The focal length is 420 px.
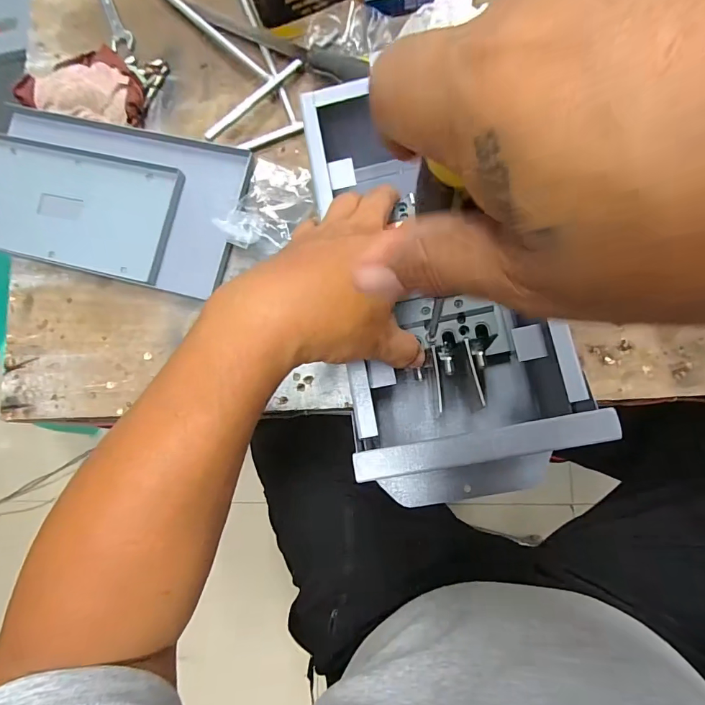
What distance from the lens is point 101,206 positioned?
0.46 m

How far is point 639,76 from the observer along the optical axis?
0.08 meters

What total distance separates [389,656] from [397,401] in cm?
20.4

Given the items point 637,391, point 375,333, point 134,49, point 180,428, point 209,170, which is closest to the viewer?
point 180,428

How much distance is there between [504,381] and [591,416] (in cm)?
12.0

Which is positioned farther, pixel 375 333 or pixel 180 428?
pixel 375 333

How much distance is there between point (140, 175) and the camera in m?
0.46

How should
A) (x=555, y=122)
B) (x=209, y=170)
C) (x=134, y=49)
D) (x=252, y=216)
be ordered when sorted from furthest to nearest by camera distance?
(x=134, y=49)
(x=209, y=170)
(x=252, y=216)
(x=555, y=122)

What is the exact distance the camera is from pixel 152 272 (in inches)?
17.16

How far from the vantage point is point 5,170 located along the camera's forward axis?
1.559 feet

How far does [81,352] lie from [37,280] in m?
0.10

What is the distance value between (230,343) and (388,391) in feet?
0.64

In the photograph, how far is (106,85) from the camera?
0.48 metres

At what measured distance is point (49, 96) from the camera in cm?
48.8

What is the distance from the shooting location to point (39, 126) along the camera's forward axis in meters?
0.48

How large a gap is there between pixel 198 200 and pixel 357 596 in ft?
1.48

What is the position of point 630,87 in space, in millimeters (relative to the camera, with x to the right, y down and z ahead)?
(51, -47, 81)

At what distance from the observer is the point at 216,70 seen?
497 mm

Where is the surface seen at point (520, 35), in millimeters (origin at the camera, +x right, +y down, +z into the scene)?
(33, -61, 88)

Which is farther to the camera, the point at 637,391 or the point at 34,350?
the point at 34,350

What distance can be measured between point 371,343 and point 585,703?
248 mm

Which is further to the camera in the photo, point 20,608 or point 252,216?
point 252,216

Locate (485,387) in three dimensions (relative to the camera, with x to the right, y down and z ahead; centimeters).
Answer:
(11.9, 3.4, 37.0)
